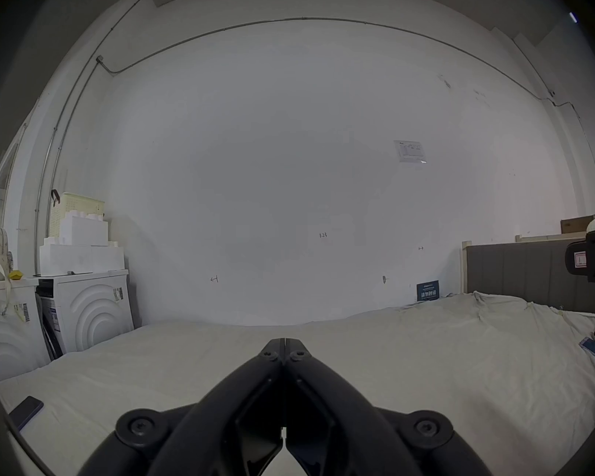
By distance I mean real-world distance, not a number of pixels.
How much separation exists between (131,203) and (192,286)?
0.785m

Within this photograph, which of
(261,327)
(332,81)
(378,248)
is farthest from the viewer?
(332,81)

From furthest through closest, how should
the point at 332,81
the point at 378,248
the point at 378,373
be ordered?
the point at 332,81 > the point at 378,248 > the point at 378,373

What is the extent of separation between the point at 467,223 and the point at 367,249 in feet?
2.701

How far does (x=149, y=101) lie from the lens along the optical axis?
1250 millimetres

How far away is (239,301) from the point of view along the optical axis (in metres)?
1.123

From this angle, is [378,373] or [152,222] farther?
[152,222]

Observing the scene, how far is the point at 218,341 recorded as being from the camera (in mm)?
800

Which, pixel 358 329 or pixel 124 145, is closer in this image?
pixel 358 329

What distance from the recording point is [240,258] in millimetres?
1145

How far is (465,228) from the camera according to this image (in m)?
1.163

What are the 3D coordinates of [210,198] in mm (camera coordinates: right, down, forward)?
(-522, -241, 1171)

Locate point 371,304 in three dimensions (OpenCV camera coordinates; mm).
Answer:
(436, 381, 1123)

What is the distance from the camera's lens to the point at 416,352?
0.546 metres

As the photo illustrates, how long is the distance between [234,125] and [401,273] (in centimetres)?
139.9

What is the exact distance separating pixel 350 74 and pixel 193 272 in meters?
1.797

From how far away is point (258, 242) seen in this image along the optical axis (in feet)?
3.780

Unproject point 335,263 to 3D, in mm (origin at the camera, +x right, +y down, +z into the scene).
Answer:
(213, 141, 1144)

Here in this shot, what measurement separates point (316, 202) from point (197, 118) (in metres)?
1.041

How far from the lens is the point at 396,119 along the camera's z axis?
1.222 m

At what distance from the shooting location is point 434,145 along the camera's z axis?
1.211 meters

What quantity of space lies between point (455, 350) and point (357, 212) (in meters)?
0.864
